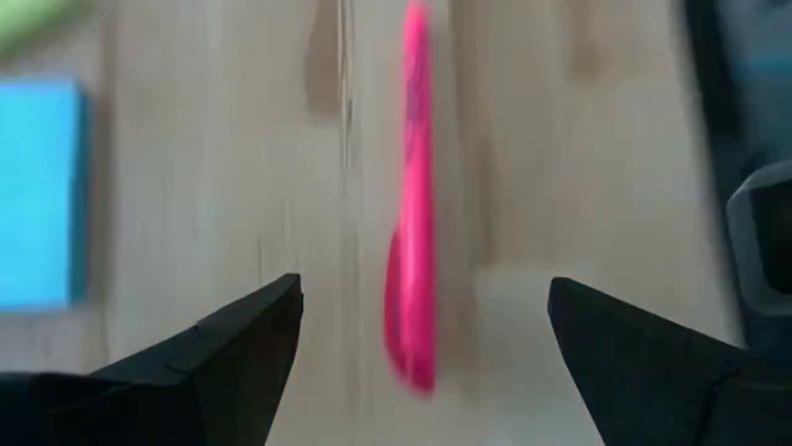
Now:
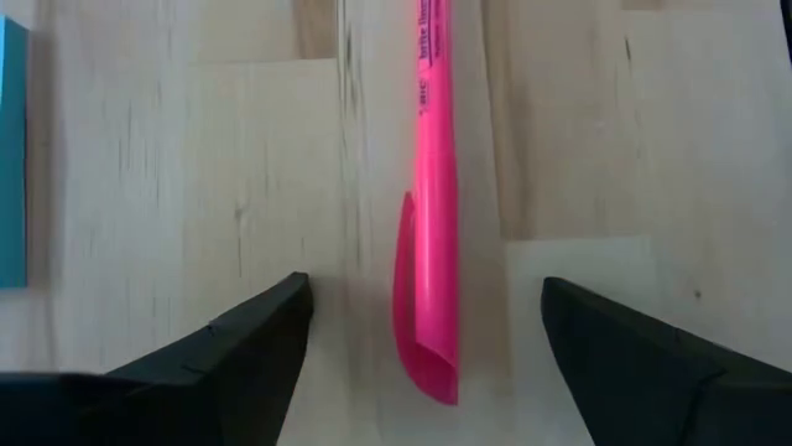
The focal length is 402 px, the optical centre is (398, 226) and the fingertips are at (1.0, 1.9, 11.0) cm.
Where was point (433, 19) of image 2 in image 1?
[416, 93]
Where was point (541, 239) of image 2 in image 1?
[504, 264]
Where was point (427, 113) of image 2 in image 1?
[411, 166]
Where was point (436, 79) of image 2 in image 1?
[417, 140]
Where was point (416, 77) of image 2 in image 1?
[402, 136]
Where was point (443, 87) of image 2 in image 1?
[423, 145]
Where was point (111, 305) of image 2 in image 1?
[154, 314]
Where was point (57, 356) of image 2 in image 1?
[109, 355]
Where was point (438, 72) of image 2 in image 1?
[420, 134]
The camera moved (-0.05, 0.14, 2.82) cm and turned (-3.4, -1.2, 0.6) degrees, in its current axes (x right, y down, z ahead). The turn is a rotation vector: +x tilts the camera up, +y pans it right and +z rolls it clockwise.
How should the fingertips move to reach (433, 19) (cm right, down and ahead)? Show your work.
Same point in image 1: (416, 93)
Lens distortion: small
Without the rotation = (416, 93) rotated by (3.4, 1.2, -0.6) degrees = (423, 66)
Disparity in y = 66 - 19 = 47 px
Pixels from centre = 66 - 226 = -160 px
Depth = (focal length * move down - pixels from centre * move ahead) / disparity = (402 * 0.14 - (-160) * 2.82) / 47 = (56.28 - (-451.2)) / 47 = 507.48 / 47 = 10.8 cm
Right of the camera = (x - centre x) * depth / focal length = (433 - 398) * 10.8 / 402 = 0.9 cm
Down from the camera = (y - centre y) * depth / focal length = (19 - 226) * 10.8 / 402 = -5.6 cm
From the fingertips = (right, down, depth) - fingertips = (0.9, -5.6, 10.8) - (1.0, 1.9, 11.0) = (-0.1, -7.5, -0.2) cm
Between the fingers? no
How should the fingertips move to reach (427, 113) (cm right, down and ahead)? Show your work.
Same point in image 1: (411, 166)
Lens distortion: small
Without the rotation = (411, 166) rotated by (3.4, 1.2, -0.6) degrees = (419, 141)
Disparity in y = 141 - 113 = 28 px
Pixels from centre = 141 - 226 = -85 px
Depth = (focal length * move down - pixels from centre * move ahead) / disparity = (402 * 0.14 - (-85) * 2.82) / 28 = (56.28 - (-239.7)) / 28 = 295.98 / 28 = 10.6 cm
Right of the camera = (x - centre x) * depth / focal length = (427 - 398) * 10.6 / 402 = 0.8 cm
Down from the camera = (y - centre y) * depth / focal length = (113 - 226) * 10.6 / 402 = -3.0 cm
From the fingertips = (right, down, depth) - fingertips = (0.8, -3.0, 10.6) - (1.0, 1.9, 11.0) = (-0.2, -4.9, -0.4) cm
Between the fingers? no
